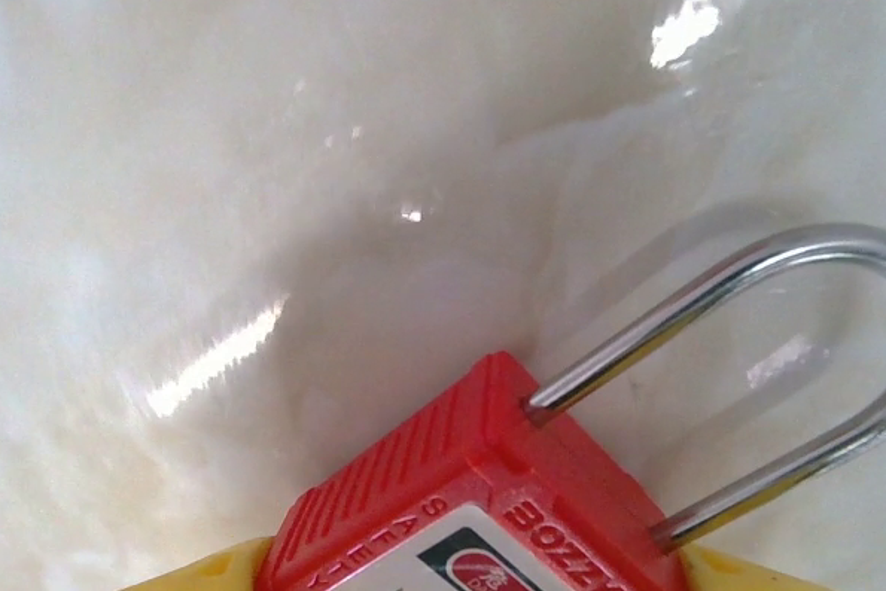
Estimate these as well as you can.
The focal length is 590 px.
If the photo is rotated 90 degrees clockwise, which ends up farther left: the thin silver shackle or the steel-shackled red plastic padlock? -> The steel-shackled red plastic padlock
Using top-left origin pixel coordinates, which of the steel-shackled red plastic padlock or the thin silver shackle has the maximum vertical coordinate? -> The steel-shackled red plastic padlock
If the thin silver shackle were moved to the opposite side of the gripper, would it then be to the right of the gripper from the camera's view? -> No
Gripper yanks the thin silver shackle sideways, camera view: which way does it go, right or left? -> Left
